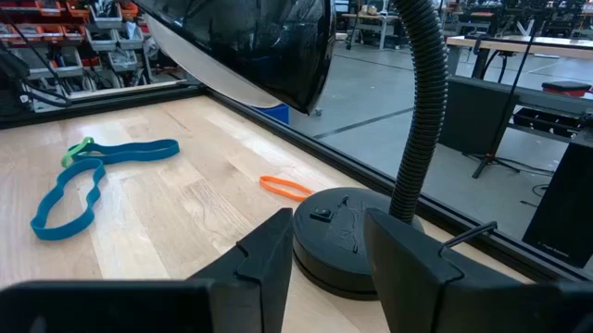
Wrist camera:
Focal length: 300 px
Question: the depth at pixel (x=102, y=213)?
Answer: 13.1 inches

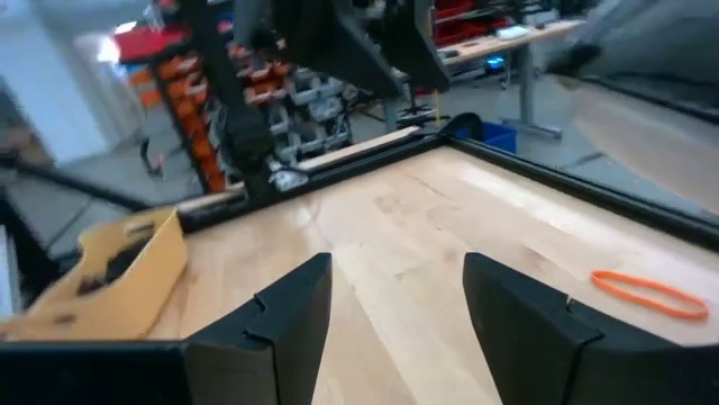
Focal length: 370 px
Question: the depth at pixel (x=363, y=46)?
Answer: 8.6 inches

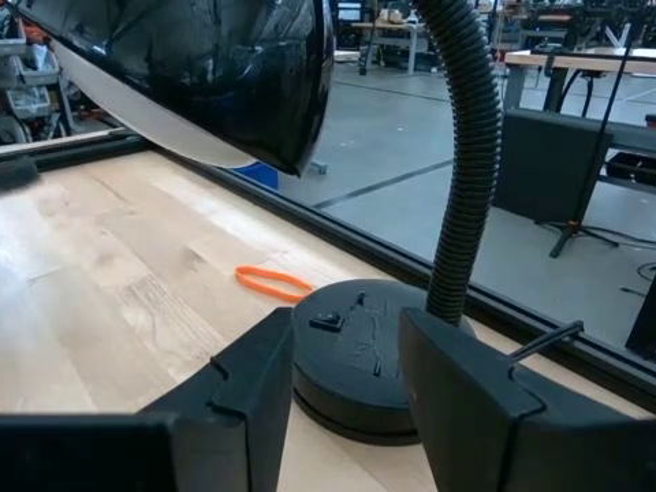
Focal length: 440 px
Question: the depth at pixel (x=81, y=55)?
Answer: 5.3 inches

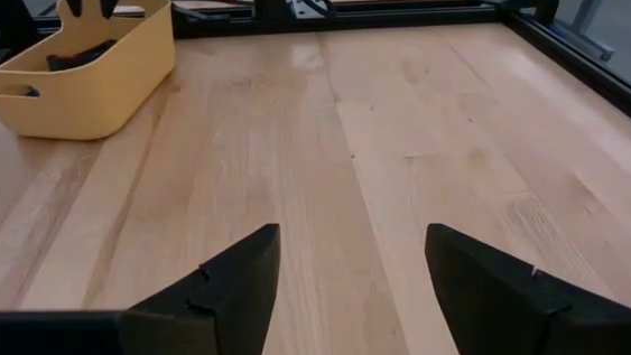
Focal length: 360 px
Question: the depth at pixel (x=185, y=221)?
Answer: 10.8 inches

